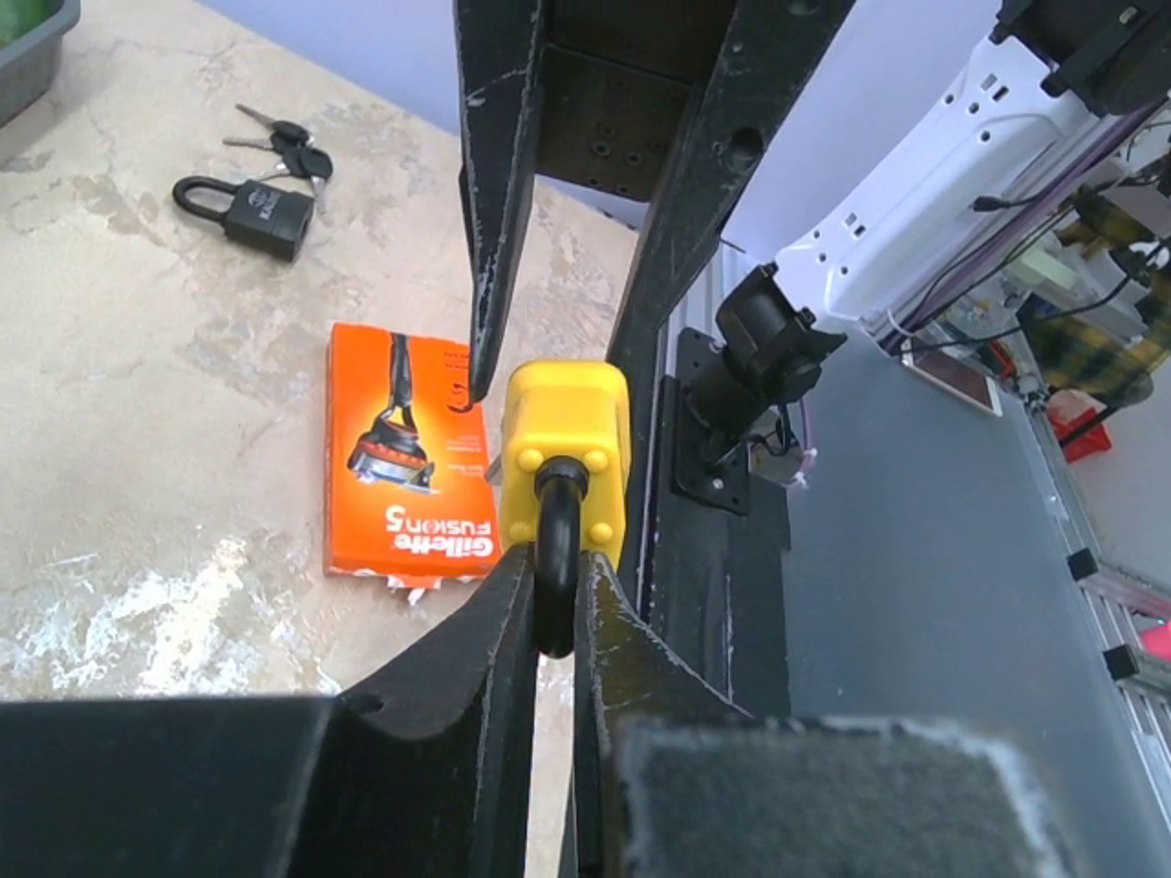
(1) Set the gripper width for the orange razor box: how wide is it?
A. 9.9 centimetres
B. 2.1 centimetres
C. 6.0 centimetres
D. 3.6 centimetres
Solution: A
